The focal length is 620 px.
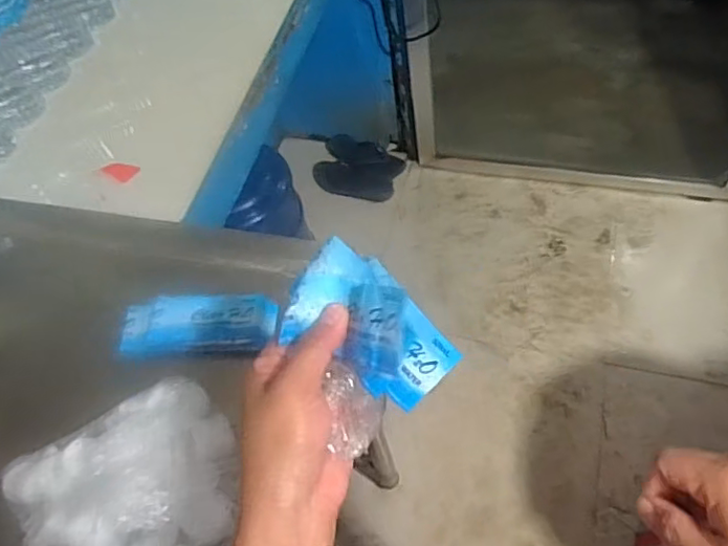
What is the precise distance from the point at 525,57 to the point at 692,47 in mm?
723

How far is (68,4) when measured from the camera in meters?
0.873

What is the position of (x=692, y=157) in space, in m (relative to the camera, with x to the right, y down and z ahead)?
(1.023, -0.358, 1.793)

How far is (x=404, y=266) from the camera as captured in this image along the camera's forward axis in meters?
1.583

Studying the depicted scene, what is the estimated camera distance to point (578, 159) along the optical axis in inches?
69.68

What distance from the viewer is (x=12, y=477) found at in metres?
0.542

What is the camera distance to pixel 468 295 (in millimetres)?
1481

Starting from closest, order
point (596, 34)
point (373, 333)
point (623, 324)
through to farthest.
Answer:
point (373, 333) → point (623, 324) → point (596, 34)

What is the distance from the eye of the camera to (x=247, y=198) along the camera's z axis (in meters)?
1.353

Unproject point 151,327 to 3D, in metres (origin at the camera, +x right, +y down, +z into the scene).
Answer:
(-0.189, 0.048, 0.609)

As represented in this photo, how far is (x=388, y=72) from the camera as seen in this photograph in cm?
163.5

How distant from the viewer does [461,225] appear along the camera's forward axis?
1688 millimetres

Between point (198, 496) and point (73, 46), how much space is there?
26.59 inches

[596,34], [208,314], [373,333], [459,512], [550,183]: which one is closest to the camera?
[373,333]

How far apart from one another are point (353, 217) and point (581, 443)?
0.840 m

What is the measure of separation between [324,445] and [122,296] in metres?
0.421

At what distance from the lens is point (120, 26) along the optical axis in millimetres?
962

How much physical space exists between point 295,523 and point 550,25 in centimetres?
222.3

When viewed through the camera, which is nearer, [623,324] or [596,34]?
[623,324]

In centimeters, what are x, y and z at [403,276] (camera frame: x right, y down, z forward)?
(10.6, 0.5, 155.7)

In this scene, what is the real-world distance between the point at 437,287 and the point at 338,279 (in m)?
1.165

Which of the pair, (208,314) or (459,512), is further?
(459,512)

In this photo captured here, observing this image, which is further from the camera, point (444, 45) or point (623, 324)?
point (444, 45)
